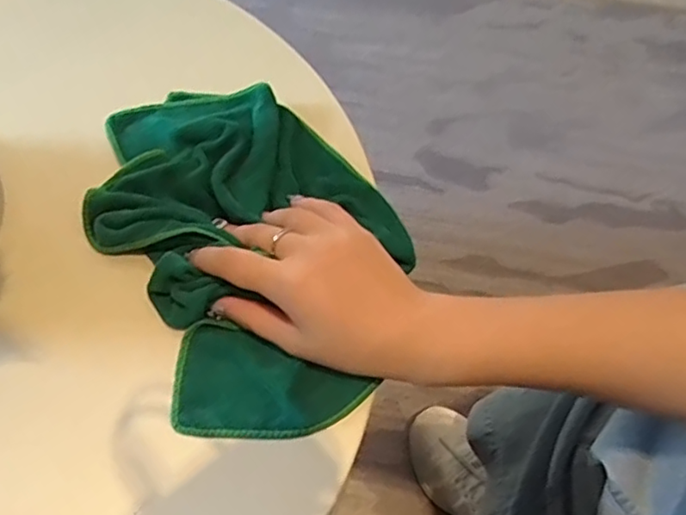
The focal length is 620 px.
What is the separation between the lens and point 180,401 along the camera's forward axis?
0.34 m

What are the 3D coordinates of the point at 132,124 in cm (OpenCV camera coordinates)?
(-15.8, -10.0, 45.5)

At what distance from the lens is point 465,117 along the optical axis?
1128mm

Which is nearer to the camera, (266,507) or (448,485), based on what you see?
(266,507)

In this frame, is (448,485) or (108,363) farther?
(448,485)

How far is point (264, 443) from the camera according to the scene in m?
0.33

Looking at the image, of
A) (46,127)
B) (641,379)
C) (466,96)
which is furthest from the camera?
(466,96)

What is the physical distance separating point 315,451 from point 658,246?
33.91 inches

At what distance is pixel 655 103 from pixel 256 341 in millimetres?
1062

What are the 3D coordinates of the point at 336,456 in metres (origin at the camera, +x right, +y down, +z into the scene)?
(-0.004, 0.107, 0.334)

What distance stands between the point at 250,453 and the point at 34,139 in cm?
50.4

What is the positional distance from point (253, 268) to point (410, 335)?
93 millimetres

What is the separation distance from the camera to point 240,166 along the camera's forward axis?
1.389 ft

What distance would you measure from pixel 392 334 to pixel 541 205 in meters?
0.76

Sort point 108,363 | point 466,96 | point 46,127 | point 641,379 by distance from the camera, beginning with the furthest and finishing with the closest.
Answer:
point 466,96, point 46,127, point 108,363, point 641,379

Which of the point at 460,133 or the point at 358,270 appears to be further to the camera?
the point at 460,133

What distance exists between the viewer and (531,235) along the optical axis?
977 mm

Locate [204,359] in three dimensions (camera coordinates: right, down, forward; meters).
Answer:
(-0.080, 0.059, 0.351)

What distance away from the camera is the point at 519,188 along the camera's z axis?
3.465ft

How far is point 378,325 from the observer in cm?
33.6

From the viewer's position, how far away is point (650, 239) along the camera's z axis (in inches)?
39.88

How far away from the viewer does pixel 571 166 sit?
1086mm

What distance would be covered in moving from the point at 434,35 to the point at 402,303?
1.04 meters
